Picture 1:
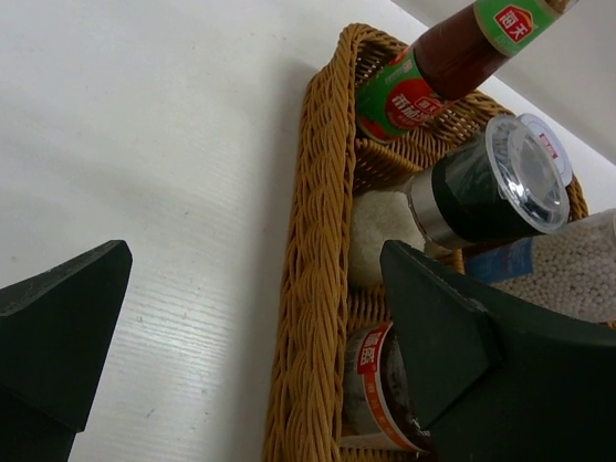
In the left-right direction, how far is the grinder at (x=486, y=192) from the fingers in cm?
right: 10.6

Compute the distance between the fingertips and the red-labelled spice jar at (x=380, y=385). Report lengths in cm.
9.9

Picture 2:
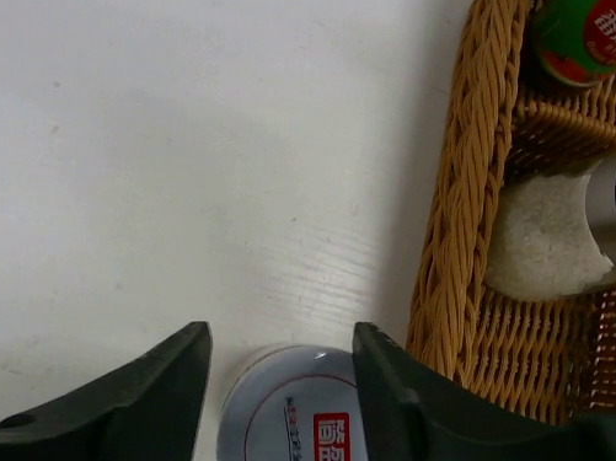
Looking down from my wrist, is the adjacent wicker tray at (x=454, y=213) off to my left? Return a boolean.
false

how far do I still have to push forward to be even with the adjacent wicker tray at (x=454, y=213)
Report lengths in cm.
7.9

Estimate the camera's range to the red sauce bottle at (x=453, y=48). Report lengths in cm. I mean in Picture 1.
27.3

